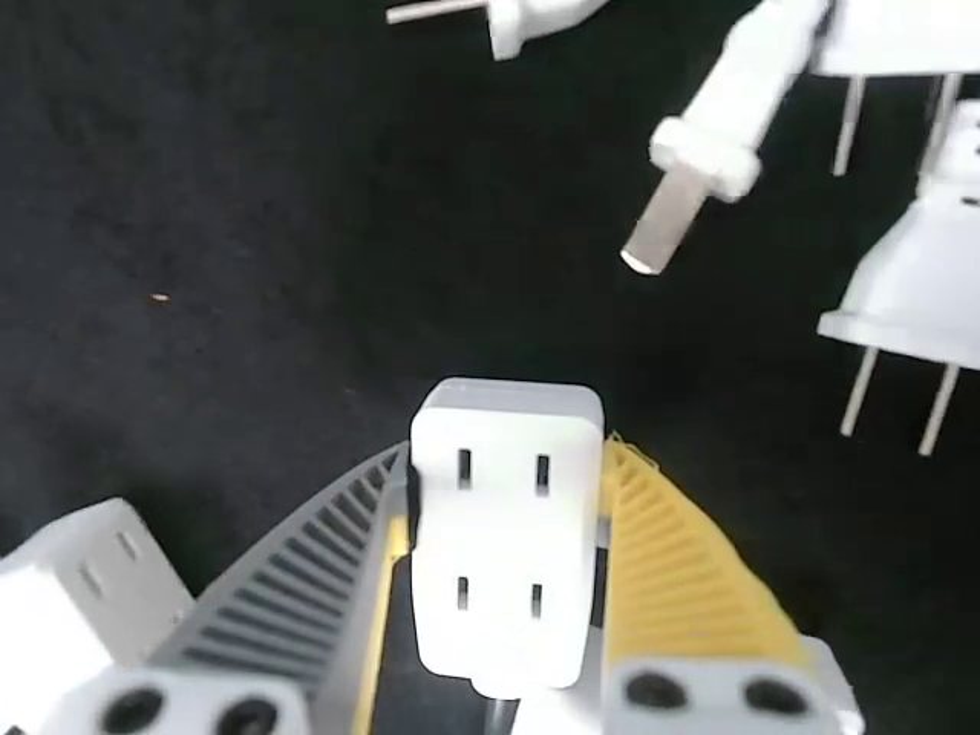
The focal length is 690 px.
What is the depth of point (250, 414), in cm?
14.1
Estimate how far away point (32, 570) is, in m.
0.124
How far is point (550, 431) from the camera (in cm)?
10.8
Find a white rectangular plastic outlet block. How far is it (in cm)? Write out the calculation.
Position in the image: (506, 452)
Edge pixels: (418, 534), (594, 546)
Apparent size = √((594 − 418)² + (546 − 534)²) = 176 px
Real size ≈ 2.9 cm
Distance = focal length × real size ÷ apparent size = 690 × 2.9 ÷ 176 = 11.4 cm
